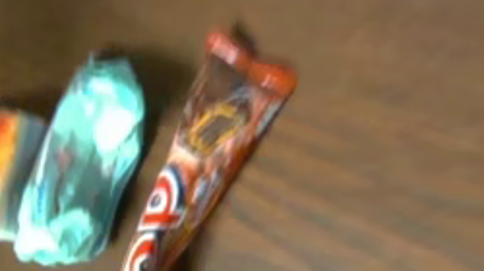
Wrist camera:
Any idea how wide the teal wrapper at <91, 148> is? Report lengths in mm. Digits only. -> 49
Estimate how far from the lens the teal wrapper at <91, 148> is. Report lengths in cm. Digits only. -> 33.1
